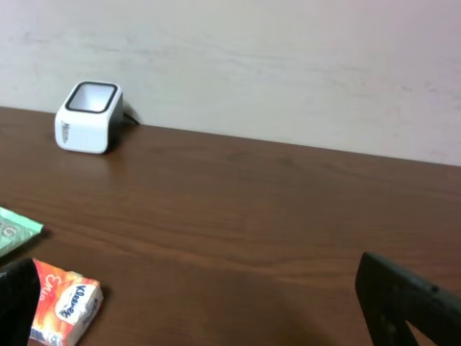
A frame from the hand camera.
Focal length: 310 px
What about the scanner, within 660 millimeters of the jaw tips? Yes.
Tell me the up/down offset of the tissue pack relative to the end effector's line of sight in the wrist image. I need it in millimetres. 122 millimeters down.
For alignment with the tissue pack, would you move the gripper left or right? Left.
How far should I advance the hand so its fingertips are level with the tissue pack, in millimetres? ~104 millimeters.
